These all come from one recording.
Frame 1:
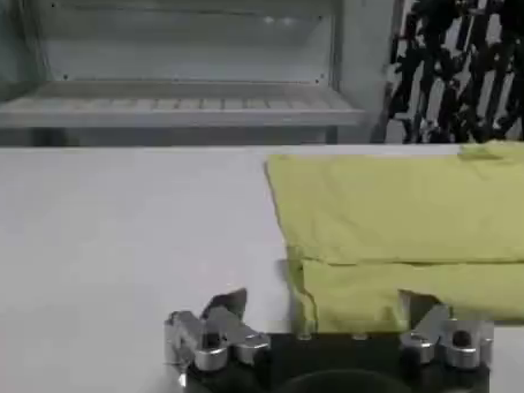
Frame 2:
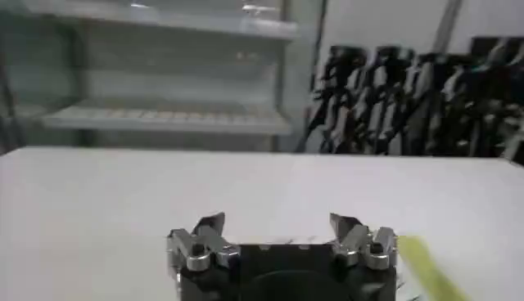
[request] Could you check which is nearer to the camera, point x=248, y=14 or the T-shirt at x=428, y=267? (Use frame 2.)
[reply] the T-shirt at x=428, y=267
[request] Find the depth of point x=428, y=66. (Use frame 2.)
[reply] 138.8 centimeters
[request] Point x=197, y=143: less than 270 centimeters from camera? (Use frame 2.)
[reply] yes
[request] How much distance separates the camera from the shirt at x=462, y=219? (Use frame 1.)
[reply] 34.7 centimeters
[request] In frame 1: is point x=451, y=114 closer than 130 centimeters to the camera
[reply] yes
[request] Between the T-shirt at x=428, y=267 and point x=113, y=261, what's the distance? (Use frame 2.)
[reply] 36.7 centimeters
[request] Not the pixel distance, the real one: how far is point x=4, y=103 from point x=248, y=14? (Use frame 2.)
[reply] 98.8 centimeters
